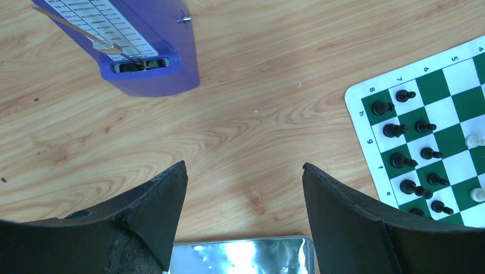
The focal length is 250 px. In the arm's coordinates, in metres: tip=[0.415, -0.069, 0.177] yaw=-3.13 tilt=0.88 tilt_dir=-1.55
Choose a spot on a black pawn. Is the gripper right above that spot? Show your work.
Black pawn: at (405, 95)
Going straight down, the gripper lands at: (245, 152)
Error right in the picture ~ 0.196 m
Error up in the picture ~ 0.074 m
Picture right, in the arm's axes = (cos(yaw), sin(yaw)) = (cos(-3.13), sin(-3.13)) = (-1.000, -0.012)
Picture up, in the arm's axes = (-sin(yaw), cos(yaw)) = (0.012, -1.000)
Move = error right * picture right + error up * picture up = 0.196 * (-1.000, -0.012) + 0.074 * (0.012, -1.000) = (-0.195, -0.076) m
New position = tip + move = (0.415, -0.069) + (-0.195, -0.076) = (0.220, -0.145) m
Distance to move = sqrt((-0.195)**2 + (-0.076)**2) = 0.209 m
Lined up (within 0.02 m)? 0.209 >= 0.02, so no
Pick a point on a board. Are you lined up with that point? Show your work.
Board: at (445, 77)
Going straight down, the gripper lands at: (245, 152)
Error right in the picture ~ 0.253 m
Error up in the picture ~ 0.099 m
Picture right, in the arm's axes = (cos(yaw), sin(yaw)) = (cos(-3.13), sin(-3.13)) = (-1.000, -0.012)
Picture up, in the arm's axes = (-sin(yaw), cos(yaw)) = (0.012, -1.000)
Move = error right * picture right + error up * picture up = 0.253 * (-1.000, -0.012) + 0.099 * (0.012, -1.000) = (-0.252, -0.102) m
New position = tip + move = (0.415, -0.069) + (-0.252, -0.102) = (0.163, -0.171) m
Distance to move = sqrt((-0.252)**2 + (-0.102)**2) = 0.272 m
Lined up (within 0.02 m)? 0.272 >= 0.02, so no
